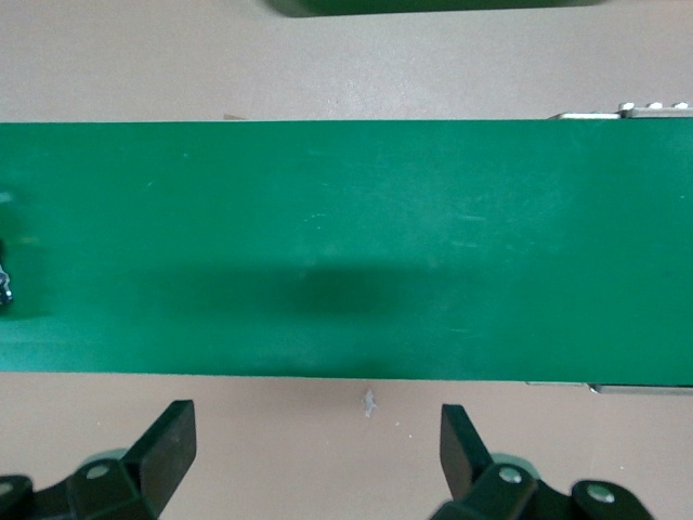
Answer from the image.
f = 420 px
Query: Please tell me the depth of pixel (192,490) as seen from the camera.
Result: I'd say 13.7 inches.
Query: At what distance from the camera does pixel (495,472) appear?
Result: About 4.2 inches.
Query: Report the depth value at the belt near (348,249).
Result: Close to 9.4 inches.
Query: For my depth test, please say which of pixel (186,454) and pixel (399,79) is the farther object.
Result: Pixel (399,79) is farther.
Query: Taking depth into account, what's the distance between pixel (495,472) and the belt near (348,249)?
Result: Close to 5.9 inches.
